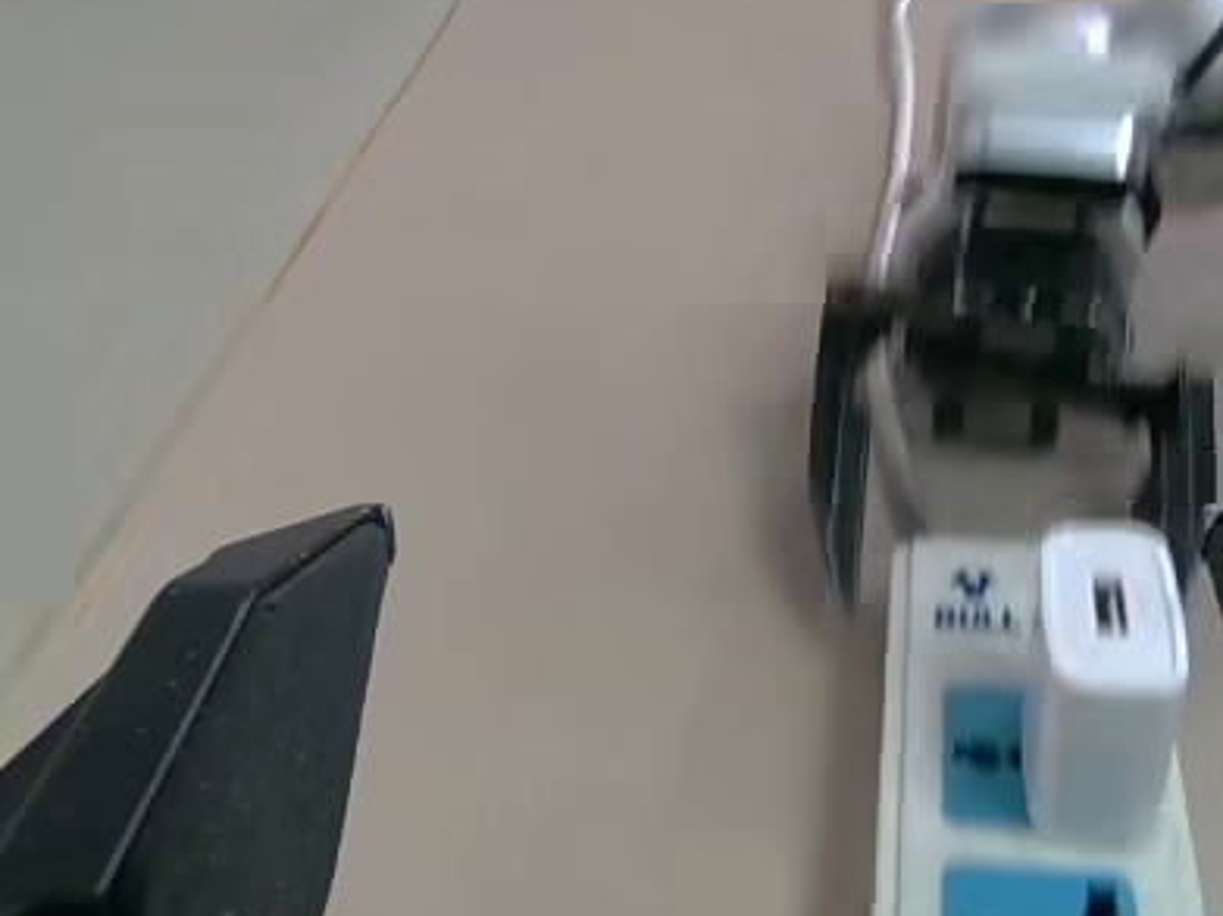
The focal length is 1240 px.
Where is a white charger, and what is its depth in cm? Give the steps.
Location: (1102, 726)
Opposite edges: (1095, 844), (1120, 523)
Apparent size = √((1120 − 1095)² + (844 − 523)²) = 322 px
True size ≈ 5.9 cm
Depth = focal length × true size / apparent size = 1240 × 5.9 / 322 = 22.7 cm
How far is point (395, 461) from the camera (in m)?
0.38
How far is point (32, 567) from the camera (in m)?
0.36
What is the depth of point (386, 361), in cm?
42.5
